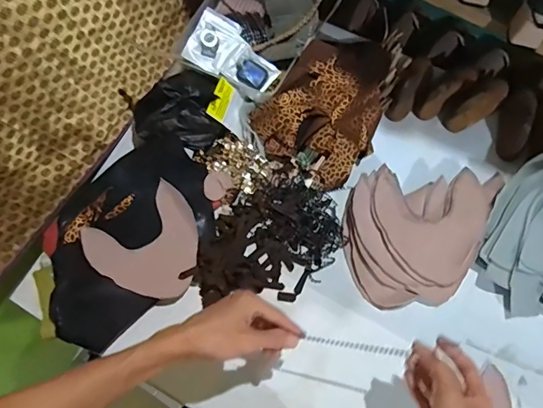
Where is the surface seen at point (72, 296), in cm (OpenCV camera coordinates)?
(-28.6, 13.3, 63.3)

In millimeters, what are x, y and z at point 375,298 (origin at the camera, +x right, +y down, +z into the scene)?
(155, 140, 660)

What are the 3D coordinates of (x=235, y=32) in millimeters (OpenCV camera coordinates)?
(-63, -296, 748)

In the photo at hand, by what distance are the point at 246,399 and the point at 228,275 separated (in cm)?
17.2

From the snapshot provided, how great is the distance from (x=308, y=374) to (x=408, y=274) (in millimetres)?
206

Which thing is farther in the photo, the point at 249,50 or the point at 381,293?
the point at 249,50

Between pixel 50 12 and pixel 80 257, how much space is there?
347mm

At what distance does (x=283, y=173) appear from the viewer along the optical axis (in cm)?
71.5

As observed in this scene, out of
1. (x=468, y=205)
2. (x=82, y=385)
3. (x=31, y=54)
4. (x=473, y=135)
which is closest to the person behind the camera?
(x=82, y=385)

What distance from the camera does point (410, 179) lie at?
28.78 inches

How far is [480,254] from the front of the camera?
0.658 metres

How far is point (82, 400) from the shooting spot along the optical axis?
0.407 metres

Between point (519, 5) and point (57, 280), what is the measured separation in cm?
80.6

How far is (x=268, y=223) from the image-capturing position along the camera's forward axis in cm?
69.6

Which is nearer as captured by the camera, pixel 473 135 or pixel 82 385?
pixel 82 385

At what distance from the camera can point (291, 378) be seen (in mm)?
638

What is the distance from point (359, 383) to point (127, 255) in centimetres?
38.5

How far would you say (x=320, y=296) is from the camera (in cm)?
67.0

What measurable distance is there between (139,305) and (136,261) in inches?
2.55

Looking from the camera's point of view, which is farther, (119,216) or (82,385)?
(119,216)

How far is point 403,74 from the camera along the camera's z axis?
0.756 metres

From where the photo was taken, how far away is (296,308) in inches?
26.27

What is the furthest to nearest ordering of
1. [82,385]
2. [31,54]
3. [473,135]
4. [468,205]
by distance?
[473,135] > [468,205] > [31,54] > [82,385]
